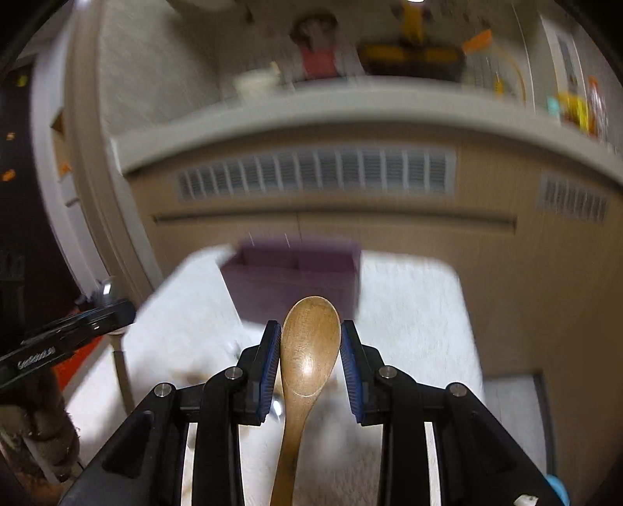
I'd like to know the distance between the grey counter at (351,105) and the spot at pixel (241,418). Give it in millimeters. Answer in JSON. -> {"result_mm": 377}
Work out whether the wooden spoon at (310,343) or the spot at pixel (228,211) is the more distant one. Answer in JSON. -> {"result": "spot at pixel (228,211)"}
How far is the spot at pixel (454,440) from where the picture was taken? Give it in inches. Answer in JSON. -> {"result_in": 1.8}
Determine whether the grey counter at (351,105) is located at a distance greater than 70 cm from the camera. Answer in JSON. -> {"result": false}
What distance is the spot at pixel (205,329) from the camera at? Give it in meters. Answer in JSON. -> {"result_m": 0.361}
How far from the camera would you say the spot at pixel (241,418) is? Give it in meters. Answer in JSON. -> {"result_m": 0.064}
